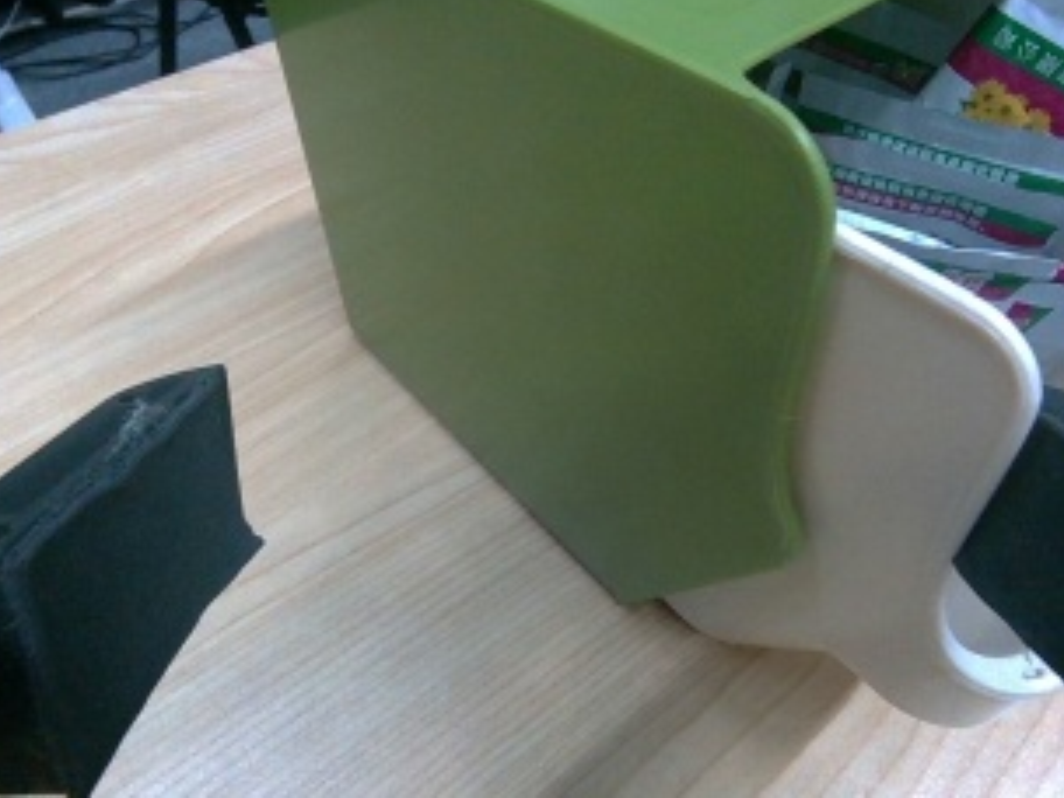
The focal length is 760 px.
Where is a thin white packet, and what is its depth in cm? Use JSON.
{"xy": [967, 211], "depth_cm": 15.3}
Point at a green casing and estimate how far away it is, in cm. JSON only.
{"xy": [575, 197], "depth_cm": 11.0}
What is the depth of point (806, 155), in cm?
7.7
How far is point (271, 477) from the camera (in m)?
0.20
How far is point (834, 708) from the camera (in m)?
0.16
